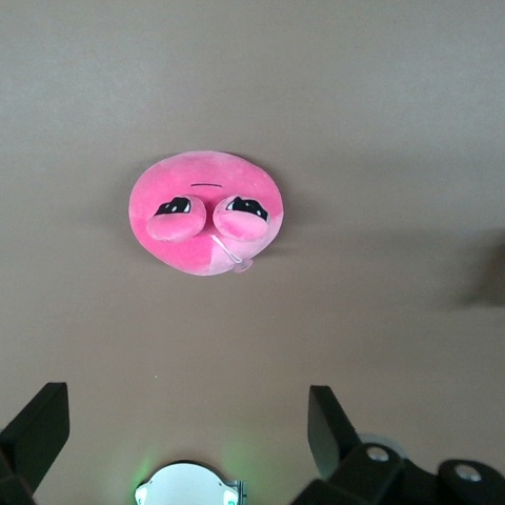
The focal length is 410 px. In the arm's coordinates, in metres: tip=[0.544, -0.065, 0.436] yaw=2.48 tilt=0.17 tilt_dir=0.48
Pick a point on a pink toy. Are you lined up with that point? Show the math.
Pink toy: pixel (205, 209)
Going straight down, the gripper lands at: (223, 247)
Error right in the image ≈ -0.017 m
Error up in the image ≈ 0.045 m
Image right, in the arm's axes = (cos(yaw), sin(yaw)) = (cos(2.48), sin(2.48)) = (-0.789, 0.614)
Image up, in the arm's axes = (-sin(yaw), cos(yaw)) = (-0.614, -0.789)
Move = error right * image right + error up * image up = -0.017 * (-0.789, 0.614) + 0.045 * (-0.614, -0.789) = (-0.014, -0.046) m
Goal = tip + move = (0.544, -0.065) + (-0.014, -0.046) = (0.530, -0.111) m
Distance to move = sqrt((-0.014)^2 + (-0.046)^2) = 0.048 m
Lined up (within 0.02 m)? 0.048 >= 0.02, so no
